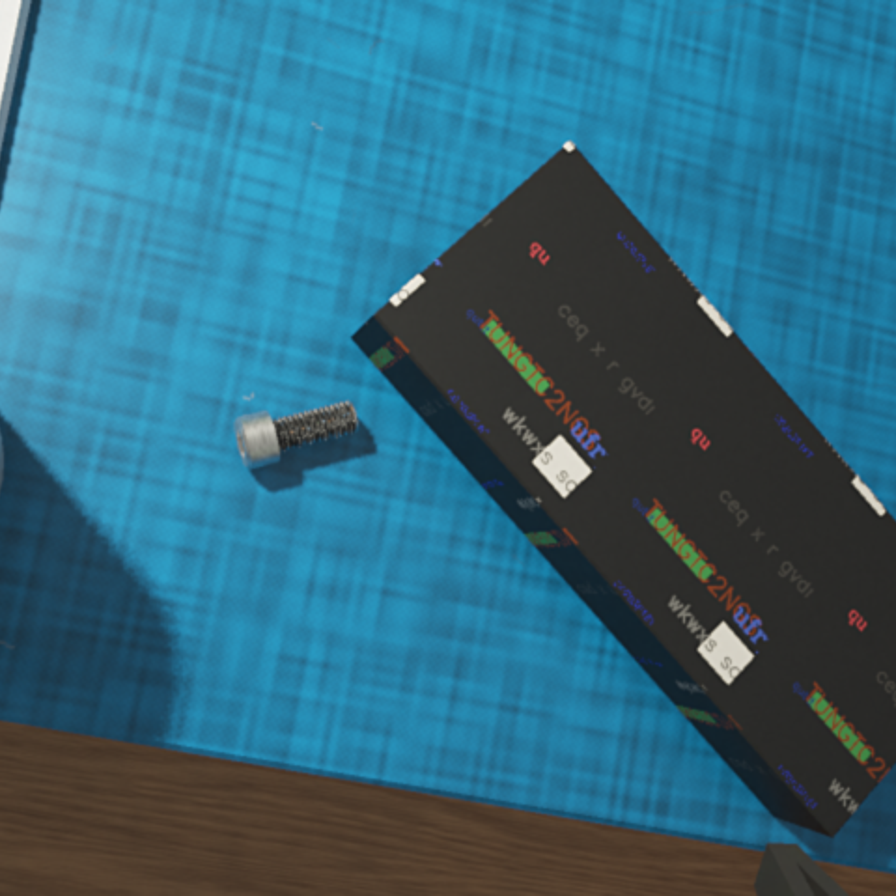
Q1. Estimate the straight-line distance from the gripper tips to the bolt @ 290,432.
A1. 0.203 metres away.

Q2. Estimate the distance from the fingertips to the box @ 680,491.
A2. Distance is 0.223 metres.

